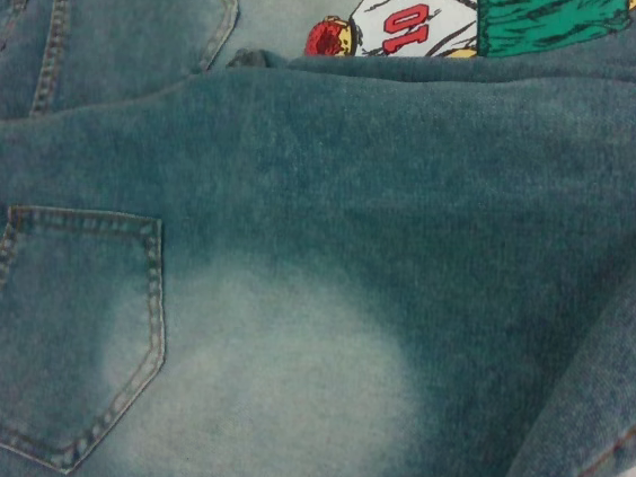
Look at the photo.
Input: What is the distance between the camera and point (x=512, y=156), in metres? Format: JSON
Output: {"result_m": 0.236}
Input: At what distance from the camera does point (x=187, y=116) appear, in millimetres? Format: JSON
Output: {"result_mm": 302}
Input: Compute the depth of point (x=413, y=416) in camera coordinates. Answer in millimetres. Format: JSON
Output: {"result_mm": 238}
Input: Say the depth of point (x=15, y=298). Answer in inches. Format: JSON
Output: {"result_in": 13.0}
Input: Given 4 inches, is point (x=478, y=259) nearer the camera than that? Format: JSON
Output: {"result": false}
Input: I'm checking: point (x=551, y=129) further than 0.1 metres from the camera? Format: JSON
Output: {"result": true}
